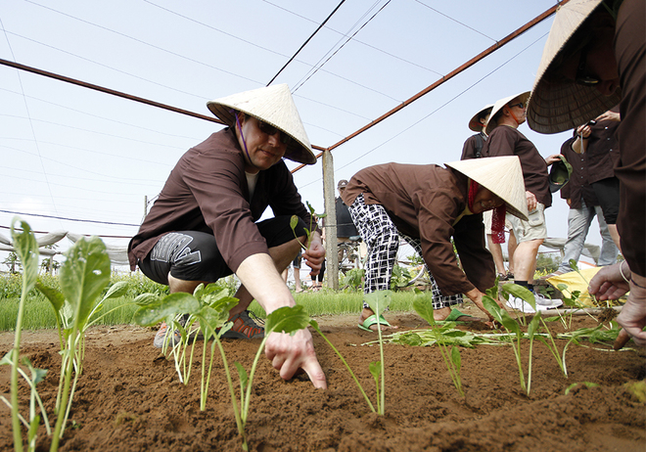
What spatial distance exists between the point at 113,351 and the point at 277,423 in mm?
1247

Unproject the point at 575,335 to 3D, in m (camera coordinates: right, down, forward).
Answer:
(1.03, 0.45, 1.55)

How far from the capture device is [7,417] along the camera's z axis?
0.82 metres

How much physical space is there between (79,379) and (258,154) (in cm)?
109

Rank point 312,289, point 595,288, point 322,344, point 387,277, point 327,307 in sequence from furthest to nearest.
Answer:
point 312,289, point 327,307, point 387,277, point 322,344, point 595,288

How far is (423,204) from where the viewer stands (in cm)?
228

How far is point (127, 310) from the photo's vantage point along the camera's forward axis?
9.40ft

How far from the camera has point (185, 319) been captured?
2.00 meters

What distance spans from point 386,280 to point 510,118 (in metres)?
1.89

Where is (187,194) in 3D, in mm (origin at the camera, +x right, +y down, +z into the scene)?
(-659, -155, 1834)

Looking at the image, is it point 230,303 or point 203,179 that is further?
point 203,179

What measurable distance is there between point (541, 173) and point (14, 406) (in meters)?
3.49

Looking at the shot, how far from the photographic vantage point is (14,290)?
4785 mm

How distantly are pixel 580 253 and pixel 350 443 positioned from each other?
14.2 feet

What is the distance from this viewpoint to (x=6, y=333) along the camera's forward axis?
2369 mm

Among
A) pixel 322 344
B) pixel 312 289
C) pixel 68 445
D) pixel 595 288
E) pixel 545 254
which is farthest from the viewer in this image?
pixel 545 254

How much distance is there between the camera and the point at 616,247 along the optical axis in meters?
3.71

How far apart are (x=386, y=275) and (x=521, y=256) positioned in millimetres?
1376

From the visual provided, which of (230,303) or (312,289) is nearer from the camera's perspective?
(230,303)

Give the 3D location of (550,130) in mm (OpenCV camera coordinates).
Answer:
(901, -378, 1493)

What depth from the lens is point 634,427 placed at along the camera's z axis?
710 millimetres

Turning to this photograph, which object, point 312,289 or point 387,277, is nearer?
point 387,277

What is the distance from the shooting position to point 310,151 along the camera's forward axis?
1786 millimetres
